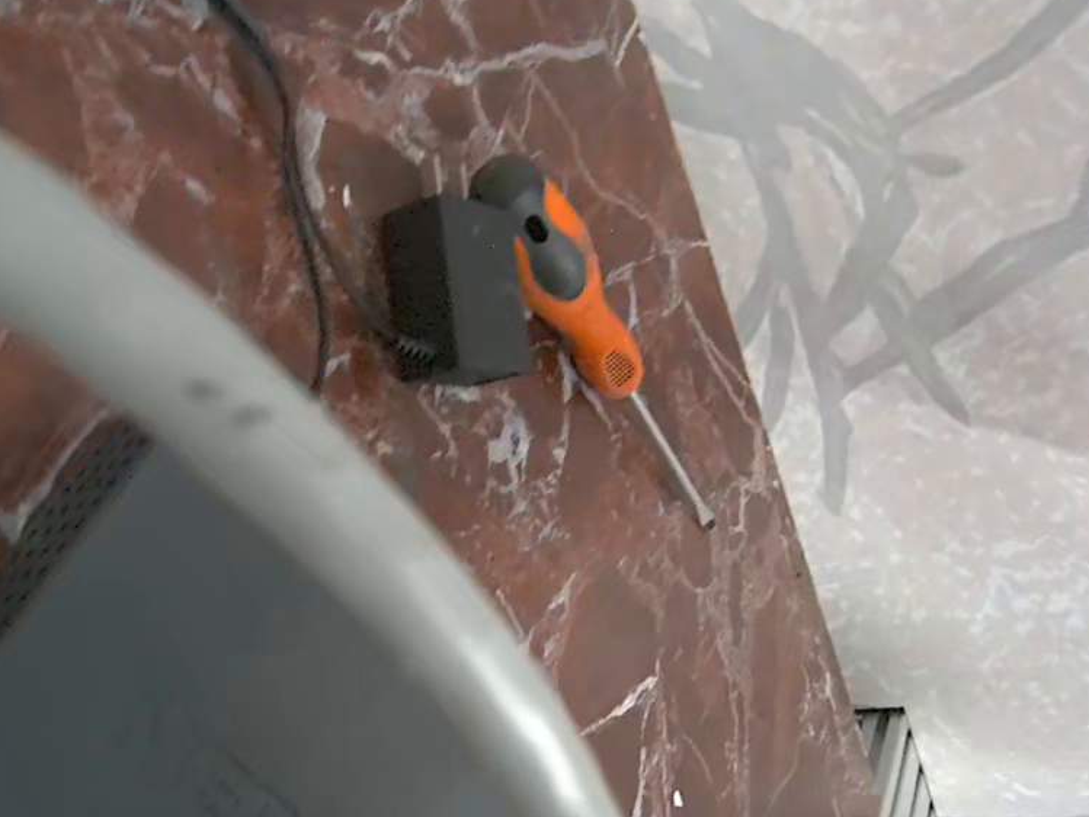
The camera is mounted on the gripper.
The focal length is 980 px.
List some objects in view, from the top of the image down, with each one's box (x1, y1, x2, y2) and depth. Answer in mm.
orange screwdriver: [470, 154, 715, 529], 333 mm
black power adapter: [379, 195, 531, 385], 282 mm

